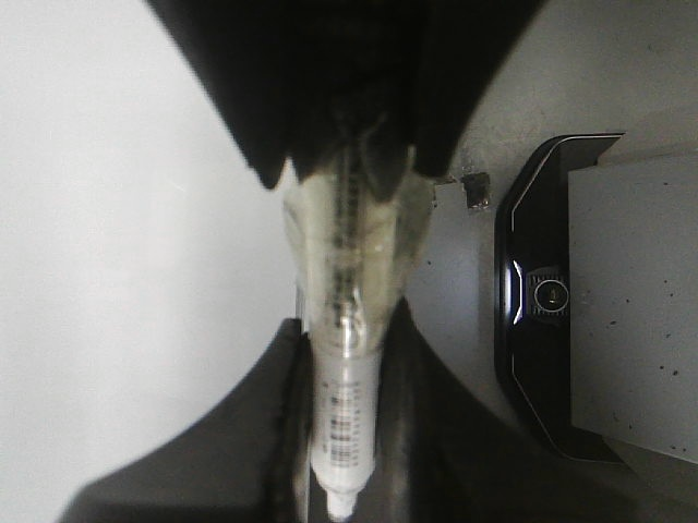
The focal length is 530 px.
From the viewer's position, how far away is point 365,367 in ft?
0.357

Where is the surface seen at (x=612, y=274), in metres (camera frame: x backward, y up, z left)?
(-0.692, -0.047, -0.337)

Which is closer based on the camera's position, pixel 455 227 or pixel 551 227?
pixel 551 227

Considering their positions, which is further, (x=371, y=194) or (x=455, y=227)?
(x=455, y=227)

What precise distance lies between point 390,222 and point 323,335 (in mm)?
28

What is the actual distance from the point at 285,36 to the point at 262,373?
58mm

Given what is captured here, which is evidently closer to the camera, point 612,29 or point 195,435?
point 195,435

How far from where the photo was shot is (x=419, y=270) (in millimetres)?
1020

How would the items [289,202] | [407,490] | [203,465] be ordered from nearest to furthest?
1. [203,465]
2. [407,490]
3. [289,202]

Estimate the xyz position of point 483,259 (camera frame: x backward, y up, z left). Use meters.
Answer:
(-1.004, -0.042, -0.251)

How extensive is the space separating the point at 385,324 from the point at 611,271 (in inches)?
26.54

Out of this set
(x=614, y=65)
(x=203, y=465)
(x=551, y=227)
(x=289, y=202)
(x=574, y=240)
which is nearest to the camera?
(x=203, y=465)

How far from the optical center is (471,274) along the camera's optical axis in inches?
39.59

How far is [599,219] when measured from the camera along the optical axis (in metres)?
0.728

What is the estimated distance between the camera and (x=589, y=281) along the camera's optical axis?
0.748 meters

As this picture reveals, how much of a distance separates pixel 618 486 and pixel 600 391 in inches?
10.82

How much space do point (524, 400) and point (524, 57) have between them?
0.631 m

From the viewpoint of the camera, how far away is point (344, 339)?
0.106 metres

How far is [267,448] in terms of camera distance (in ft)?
0.231

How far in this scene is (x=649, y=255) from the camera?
2.029 feet

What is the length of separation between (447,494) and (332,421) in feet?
0.164

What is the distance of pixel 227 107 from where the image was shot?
64 mm

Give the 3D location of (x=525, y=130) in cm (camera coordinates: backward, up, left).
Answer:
(-101.4, 20.3, -33.1)
